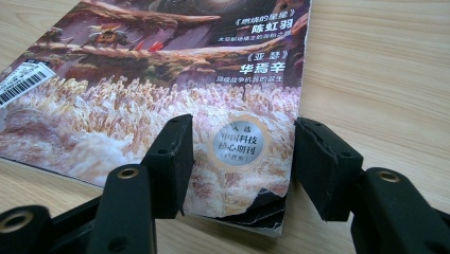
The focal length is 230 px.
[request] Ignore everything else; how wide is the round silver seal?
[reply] 22 mm.
